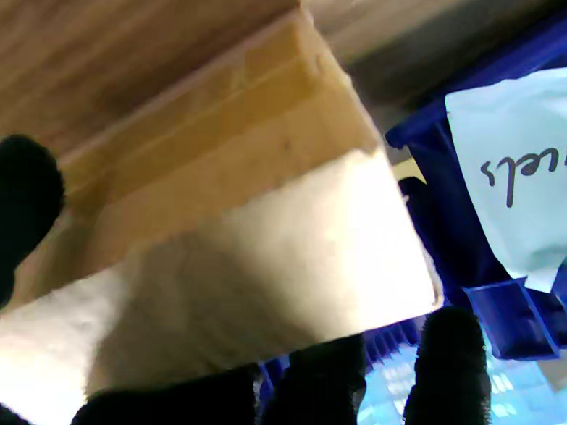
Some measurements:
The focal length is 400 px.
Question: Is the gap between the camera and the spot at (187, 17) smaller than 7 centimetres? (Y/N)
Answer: N

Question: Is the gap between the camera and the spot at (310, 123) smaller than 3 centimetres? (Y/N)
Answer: N

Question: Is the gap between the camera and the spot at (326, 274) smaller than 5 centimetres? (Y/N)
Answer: N

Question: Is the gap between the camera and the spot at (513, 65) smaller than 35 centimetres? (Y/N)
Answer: Y

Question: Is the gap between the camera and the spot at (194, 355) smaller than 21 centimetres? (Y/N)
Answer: Y

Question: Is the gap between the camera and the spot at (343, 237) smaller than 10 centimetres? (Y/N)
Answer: Y

